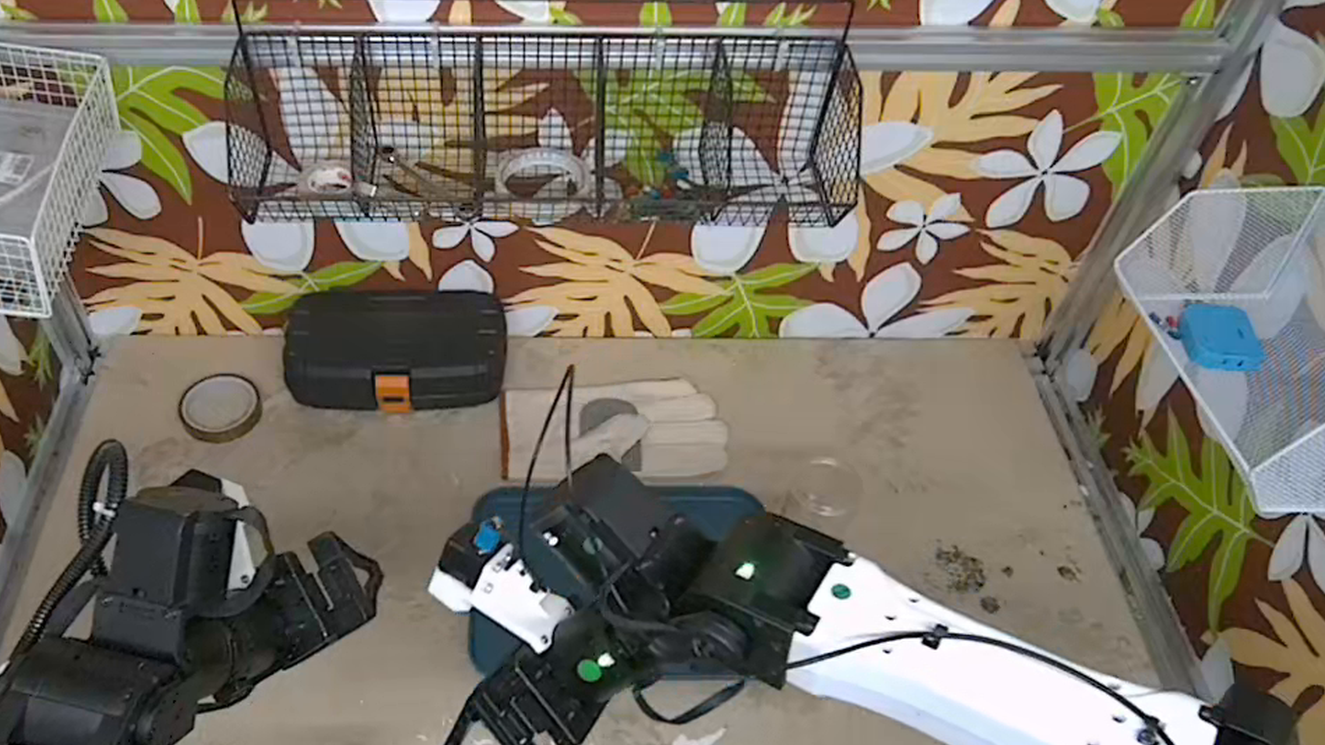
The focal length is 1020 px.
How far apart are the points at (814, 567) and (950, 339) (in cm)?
85.5
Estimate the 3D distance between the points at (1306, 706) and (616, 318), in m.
0.769
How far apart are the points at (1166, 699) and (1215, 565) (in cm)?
66.0
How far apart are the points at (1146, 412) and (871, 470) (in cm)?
30.0
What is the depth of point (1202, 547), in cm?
101.5
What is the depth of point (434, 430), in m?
1.164
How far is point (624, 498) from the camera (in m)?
0.575
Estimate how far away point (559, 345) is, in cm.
124.4
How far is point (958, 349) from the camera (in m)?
1.253
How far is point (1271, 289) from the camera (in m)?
0.916
